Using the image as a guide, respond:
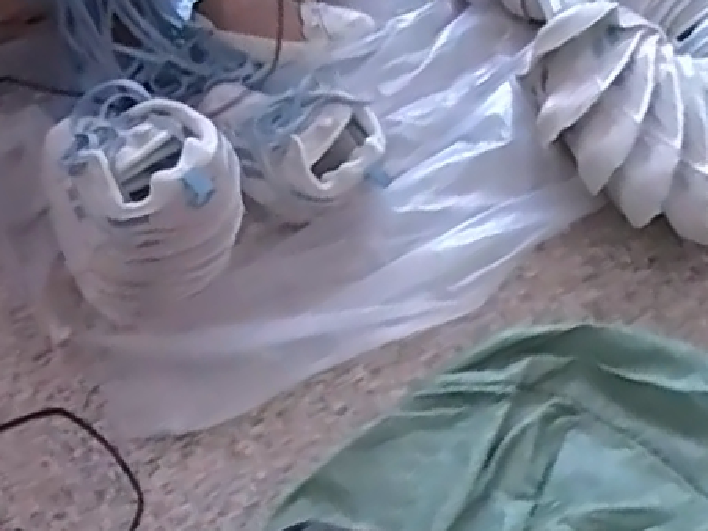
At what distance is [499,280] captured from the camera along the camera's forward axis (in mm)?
984

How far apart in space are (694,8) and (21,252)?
818mm

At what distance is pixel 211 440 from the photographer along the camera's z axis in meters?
0.866

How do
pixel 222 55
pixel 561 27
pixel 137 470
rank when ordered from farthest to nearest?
pixel 222 55 > pixel 561 27 > pixel 137 470

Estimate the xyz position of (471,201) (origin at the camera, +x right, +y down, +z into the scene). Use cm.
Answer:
(13.1, -7.1, 100.9)

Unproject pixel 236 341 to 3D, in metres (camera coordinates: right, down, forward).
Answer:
(-0.118, 0.076, 0.899)

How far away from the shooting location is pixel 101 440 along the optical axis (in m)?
0.863

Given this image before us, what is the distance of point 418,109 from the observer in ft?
3.545

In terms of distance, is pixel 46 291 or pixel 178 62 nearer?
pixel 46 291

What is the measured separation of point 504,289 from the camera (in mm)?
984

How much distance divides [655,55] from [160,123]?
535 millimetres

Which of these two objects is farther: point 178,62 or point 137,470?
point 178,62

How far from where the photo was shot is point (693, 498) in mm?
822

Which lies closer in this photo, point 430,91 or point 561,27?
point 561,27

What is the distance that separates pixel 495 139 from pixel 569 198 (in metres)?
0.107

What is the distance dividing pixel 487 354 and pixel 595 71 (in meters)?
0.318

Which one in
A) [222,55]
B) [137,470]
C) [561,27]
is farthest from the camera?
[222,55]

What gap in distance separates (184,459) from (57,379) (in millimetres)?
158

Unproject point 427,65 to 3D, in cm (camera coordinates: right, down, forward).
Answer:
(9.1, -24.7, 111.3)

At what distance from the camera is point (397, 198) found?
0.983 metres

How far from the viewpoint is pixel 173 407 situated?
0.875 metres

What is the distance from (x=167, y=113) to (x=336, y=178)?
0.227 metres

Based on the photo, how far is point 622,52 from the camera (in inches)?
37.67
